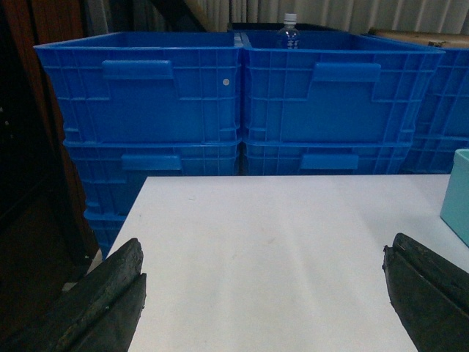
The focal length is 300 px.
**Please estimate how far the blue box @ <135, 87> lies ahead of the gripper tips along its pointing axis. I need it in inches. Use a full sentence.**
Along the gripper's pointing direction, the blue box @ <135, 87> lies ahead of the fingertips by 15.6 inches.

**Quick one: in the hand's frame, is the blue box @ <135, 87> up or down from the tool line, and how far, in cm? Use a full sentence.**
The up/down move of the end effector in its own frame that lines it up with the blue box @ <135, 87> is 3.6 centimeters down.

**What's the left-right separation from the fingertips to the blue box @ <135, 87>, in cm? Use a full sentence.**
I need to move sideways to line up with the blue box @ <135, 87>, and the move is 16.8 centimeters left.

